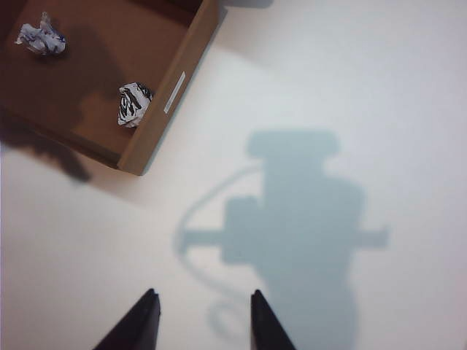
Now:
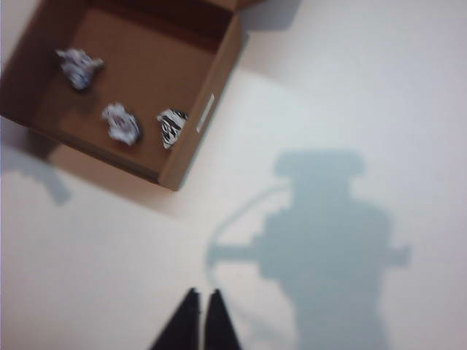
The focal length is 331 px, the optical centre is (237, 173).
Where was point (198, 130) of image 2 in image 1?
[166, 111]
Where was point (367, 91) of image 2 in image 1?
[347, 78]
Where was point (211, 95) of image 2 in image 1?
[182, 73]
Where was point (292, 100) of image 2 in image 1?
[269, 84]
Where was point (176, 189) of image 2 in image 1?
[141, 174]
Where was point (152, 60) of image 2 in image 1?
[118, 30]
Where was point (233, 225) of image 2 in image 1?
[201, 214]
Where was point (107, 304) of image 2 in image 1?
[62, 294]
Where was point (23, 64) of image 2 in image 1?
out of view
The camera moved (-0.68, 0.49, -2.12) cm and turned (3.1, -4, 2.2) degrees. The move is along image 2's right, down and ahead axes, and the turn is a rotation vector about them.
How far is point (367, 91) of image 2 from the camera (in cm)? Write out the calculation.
In image 1: (347, 78)
Lens distortion: small
Without the rotation = (347, 78) rotated by (-3.1, 4, -2.2) degrees = (368, 90)
Parallax in x = 368 - 367 = 1 px, too small to triangulate
Estimated depth ≈ 37.1 cm
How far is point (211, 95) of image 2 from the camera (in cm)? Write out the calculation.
In image 1: (182, 73)
Lens distortion: small
Without the rotation = (182, 73) rotated by (-3.1, 4, -2.2) degrees = (203, 95)
Parallax in x = 203 - 211 = -8 px, too small to triangulate
Estimated depth ≈ 34.9 cm
